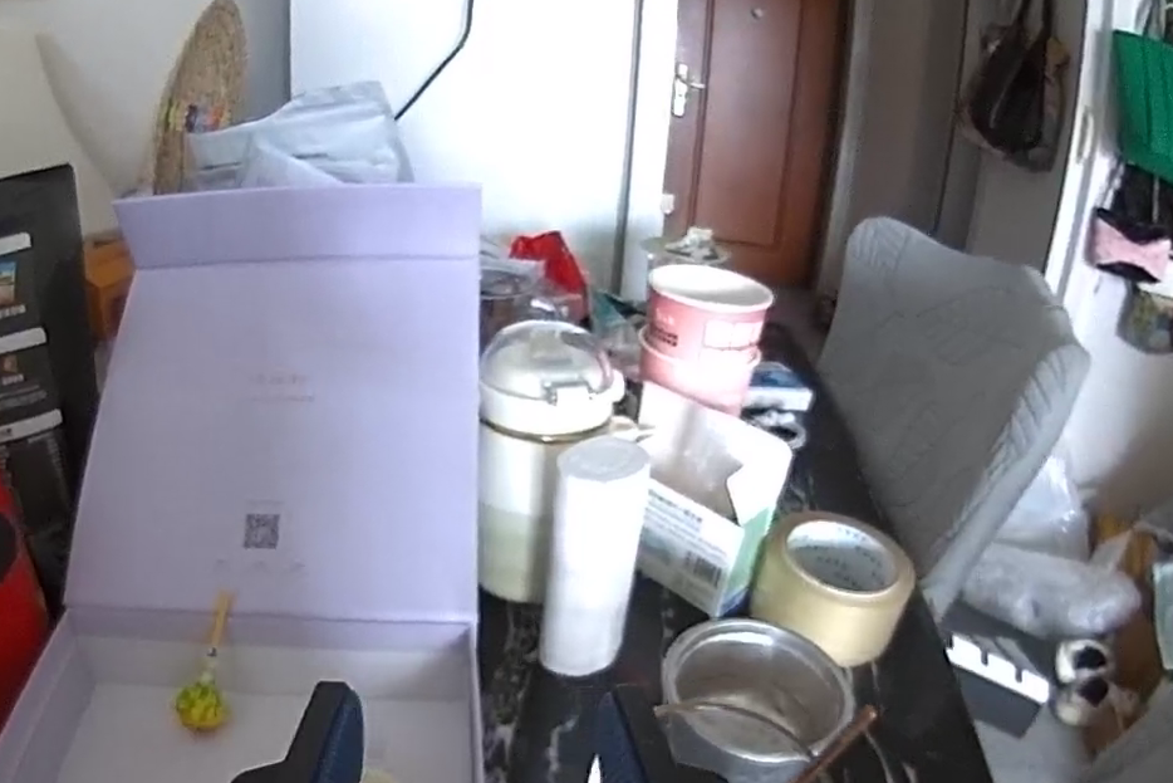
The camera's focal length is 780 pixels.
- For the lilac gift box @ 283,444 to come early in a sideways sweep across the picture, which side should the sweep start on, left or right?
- left
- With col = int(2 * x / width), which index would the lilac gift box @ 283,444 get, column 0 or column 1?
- column 0
